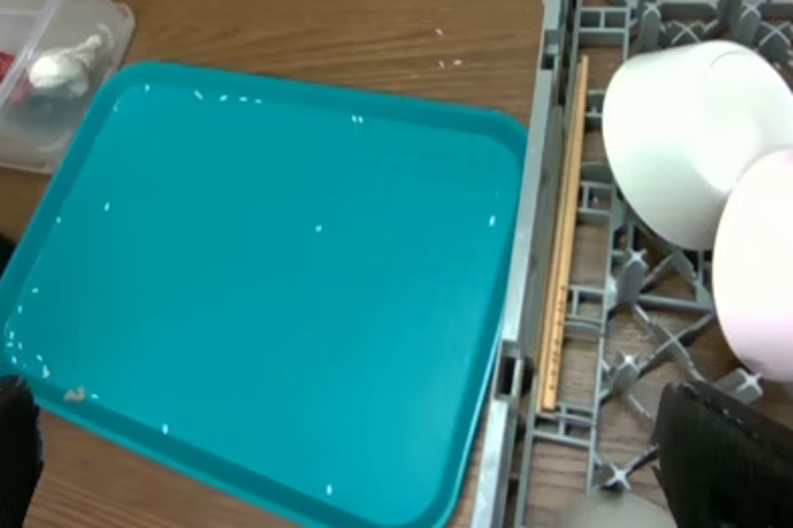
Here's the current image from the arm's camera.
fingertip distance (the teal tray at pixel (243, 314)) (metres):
0.41
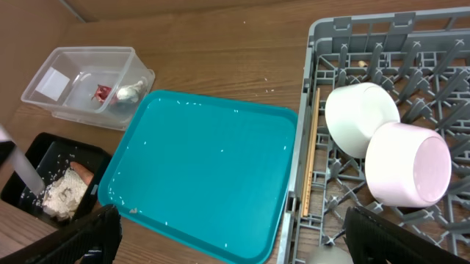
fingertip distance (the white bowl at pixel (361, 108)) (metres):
0.30
